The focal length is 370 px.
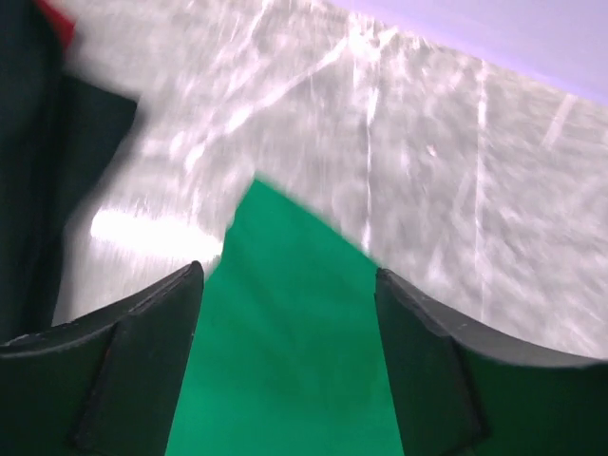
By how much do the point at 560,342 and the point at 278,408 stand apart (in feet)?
0.799

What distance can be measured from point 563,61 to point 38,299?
423 mm

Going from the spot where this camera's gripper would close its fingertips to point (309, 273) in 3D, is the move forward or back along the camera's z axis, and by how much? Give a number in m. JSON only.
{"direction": "forward", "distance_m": 0.126}

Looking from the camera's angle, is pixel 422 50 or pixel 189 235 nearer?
pixel 189 235

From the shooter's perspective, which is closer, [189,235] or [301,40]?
[189,235]

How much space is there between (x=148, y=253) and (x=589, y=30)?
1.163ft

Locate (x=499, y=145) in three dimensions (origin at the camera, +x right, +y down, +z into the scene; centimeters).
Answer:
(16.9, -7.3, 31.7)

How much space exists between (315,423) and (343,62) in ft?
0.905

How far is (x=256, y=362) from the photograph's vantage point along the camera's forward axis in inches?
10.31

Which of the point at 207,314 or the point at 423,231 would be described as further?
the point at 423,231

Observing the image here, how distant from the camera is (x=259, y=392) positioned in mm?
261

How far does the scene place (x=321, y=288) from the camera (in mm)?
275

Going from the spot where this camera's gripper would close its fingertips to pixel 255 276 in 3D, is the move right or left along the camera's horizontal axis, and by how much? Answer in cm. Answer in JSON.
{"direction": "left", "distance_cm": 2.8}

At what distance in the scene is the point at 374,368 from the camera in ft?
0.909

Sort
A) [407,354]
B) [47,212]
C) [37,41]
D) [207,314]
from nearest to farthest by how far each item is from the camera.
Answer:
[407,354]
[37,41]
[47,212]
[207,314]

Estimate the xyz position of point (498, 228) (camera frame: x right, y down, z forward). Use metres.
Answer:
(0.164, -0.002, 0.310)

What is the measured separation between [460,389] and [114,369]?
0.239ft

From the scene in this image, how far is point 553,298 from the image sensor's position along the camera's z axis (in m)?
0.314

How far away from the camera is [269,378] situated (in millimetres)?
263

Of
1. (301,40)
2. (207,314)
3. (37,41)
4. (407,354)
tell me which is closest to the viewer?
(407,354)

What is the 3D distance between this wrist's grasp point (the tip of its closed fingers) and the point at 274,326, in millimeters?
129

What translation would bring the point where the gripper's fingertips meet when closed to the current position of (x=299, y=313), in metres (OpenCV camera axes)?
(0.004, 0.042, 0.121)

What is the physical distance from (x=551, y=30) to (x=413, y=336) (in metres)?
0.295

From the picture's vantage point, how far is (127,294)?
25.3cm

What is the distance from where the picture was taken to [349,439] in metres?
0.270

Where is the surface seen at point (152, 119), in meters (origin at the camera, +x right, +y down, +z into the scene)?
(-0.108, -0.080, 0.265)

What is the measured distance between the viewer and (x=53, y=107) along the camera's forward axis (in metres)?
0.218
